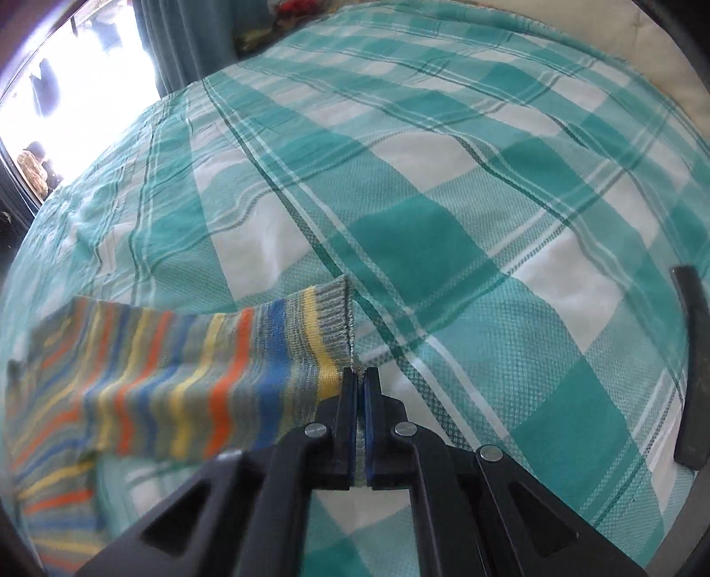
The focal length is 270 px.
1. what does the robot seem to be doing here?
It seems to be handling a knit garment on a bed, maybe to fold or move it.
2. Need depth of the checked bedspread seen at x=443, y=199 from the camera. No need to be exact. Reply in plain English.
Estimated at 20 cm.
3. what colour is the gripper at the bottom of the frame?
The gripper is black.
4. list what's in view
gripper jaws, striped knit garment, checked cloth, curtain, dark strip at right edge
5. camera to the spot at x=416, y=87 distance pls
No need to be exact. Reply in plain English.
Roughly 32 cm.
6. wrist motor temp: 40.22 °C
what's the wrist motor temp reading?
40.22 °C
